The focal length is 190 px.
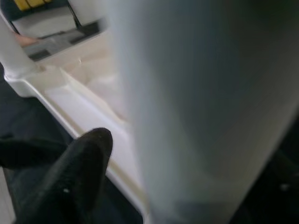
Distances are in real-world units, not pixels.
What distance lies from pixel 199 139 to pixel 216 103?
0.013 metres

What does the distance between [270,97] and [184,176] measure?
0.037m

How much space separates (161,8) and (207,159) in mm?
57

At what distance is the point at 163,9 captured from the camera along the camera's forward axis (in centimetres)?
7.3

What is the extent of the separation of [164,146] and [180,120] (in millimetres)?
14

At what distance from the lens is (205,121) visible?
0.059 metres

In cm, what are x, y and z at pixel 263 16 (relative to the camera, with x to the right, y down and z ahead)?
(5.7, -4.7, 9.4)

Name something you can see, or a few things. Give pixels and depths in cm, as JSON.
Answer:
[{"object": "leg", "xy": [205, 112], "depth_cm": 5.8}]

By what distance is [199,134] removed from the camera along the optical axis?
2.37 inches

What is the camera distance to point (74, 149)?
0.071m

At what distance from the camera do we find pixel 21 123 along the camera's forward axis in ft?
0.919

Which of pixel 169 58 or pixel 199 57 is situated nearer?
pixel 199 57

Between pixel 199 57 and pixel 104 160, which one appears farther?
pixel 104 160

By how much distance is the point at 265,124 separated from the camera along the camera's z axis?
5.5cm

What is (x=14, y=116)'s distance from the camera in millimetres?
292

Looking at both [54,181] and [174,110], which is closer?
[54,181]

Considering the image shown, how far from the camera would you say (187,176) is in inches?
2.53

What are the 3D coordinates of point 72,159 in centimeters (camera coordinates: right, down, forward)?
(-2.7, 1.7, 6.5)
